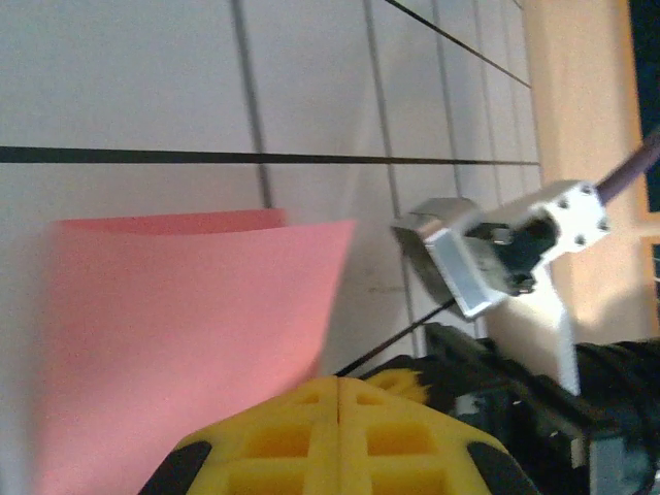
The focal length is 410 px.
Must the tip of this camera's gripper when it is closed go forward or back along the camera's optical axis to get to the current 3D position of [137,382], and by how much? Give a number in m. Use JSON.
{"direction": "forward", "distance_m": 0.024}

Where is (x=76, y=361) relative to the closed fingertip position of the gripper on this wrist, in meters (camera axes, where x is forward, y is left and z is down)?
(0.012, 0.067, -0.005)

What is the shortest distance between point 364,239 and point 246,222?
77 mm

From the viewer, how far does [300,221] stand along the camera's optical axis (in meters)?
0.176

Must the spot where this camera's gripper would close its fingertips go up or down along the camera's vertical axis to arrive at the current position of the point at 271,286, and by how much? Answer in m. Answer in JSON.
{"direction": "up", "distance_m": 0.020}

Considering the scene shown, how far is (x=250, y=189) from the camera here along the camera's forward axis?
15.5 centimetres

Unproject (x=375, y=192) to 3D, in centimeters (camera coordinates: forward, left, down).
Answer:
(22.3, -2.6, -3.1)

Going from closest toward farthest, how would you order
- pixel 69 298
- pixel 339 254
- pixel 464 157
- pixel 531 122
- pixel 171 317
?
1. pixel 69 298
2. pixel 171 317
3. pixel 339 254
4. pixel 464 157
5. pixel 531 122

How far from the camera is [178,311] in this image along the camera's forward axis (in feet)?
0.424

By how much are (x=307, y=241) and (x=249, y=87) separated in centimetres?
6.7

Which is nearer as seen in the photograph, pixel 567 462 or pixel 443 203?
pixel 567 462

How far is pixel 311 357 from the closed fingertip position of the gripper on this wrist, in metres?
0.083

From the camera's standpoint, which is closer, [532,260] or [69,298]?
[69,298]

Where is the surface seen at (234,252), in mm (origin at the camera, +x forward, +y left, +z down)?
(148, 34, 1)

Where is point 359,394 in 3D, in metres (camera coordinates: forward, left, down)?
(0.082, -0.006, 0.029)

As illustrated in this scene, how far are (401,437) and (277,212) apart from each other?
11.1 centimetres

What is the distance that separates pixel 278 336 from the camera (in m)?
0.161

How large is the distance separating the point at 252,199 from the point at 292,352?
64 millimetres

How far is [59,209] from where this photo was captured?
0.346 feet

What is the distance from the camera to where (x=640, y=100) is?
1.685 ft

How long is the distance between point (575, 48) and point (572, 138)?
0.118 meters

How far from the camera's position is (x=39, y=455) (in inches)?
3.88

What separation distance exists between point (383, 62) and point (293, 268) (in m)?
0.145

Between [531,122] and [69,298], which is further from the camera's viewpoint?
[531,122]

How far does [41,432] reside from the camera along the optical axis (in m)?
0.099

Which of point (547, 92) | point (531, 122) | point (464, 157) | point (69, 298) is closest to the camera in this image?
point (69, 298)

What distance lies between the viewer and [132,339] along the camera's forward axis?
11.8cm
